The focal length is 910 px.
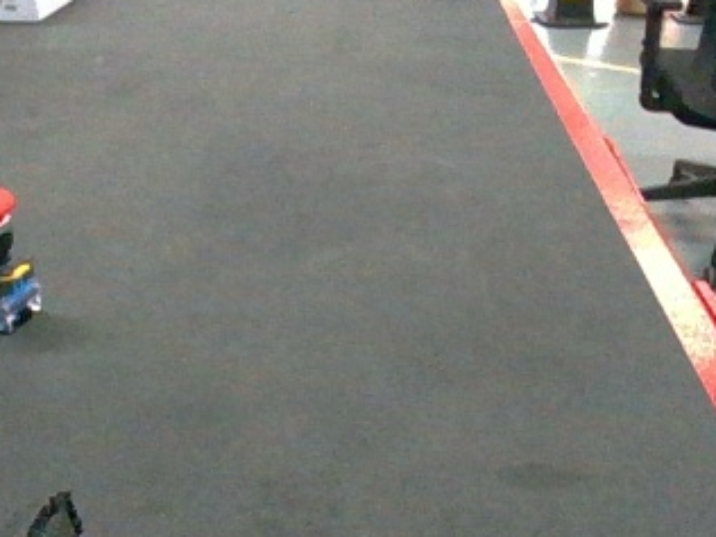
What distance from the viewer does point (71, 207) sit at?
0.704 m

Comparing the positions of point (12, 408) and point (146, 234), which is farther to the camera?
point (146, 234)

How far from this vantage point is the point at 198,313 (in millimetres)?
561

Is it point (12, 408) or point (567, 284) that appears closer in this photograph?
point (12, 408)

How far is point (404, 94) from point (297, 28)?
284 mm

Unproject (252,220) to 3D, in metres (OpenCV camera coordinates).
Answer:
(-0.079, -0.035, 0.683)

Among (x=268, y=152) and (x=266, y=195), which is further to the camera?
(x=268, y=152)

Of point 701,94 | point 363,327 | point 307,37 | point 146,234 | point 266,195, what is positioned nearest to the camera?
point 363,327

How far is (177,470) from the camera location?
1.410ft

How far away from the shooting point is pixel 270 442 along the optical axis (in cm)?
44.9

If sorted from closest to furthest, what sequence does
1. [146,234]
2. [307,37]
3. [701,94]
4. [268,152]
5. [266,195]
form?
[146,234]
[266,195]
[268,152]
[307,37]
[701,94]

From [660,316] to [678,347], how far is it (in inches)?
1.48

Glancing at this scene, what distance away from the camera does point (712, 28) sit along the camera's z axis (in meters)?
2.111

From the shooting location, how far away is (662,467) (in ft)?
1.437

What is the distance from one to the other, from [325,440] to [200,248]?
23.4cm

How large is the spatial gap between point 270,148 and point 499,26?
1.626 ft

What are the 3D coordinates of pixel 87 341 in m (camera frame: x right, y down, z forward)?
(-0.158, 0.042, 0.528)

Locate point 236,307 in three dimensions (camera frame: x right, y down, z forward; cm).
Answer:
(-7.6, 2.4, 56.8)

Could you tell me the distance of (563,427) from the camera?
465mm

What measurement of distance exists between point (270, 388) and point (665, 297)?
0.887 ft

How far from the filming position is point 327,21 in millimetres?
1200

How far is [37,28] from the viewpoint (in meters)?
1.167

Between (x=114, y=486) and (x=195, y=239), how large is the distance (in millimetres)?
267
